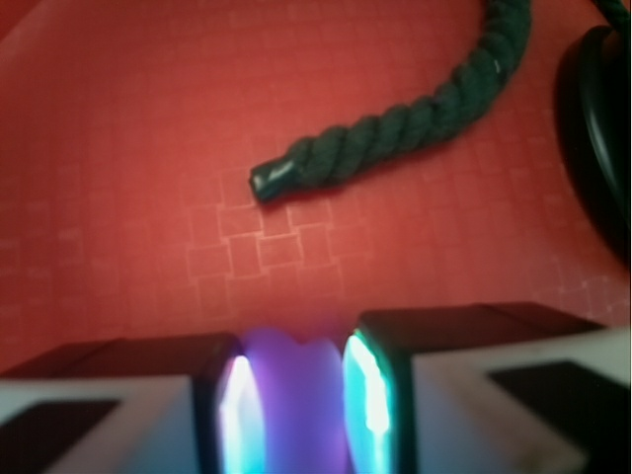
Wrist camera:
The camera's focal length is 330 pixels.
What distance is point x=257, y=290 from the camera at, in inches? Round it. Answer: 3 in
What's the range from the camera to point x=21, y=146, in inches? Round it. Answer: 3 in
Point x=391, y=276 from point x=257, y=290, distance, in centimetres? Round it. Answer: 3 cm
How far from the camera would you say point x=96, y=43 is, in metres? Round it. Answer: 0.08 m
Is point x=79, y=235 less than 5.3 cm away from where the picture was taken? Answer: no
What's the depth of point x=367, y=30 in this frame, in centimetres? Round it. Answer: 9 cm
